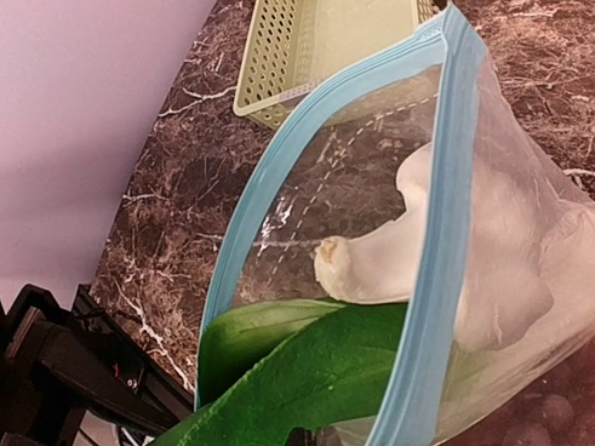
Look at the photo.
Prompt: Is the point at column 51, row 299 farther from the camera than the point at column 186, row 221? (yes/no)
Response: no

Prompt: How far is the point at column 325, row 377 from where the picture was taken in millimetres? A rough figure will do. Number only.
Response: 122

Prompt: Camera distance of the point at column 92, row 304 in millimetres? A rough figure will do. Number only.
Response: 660

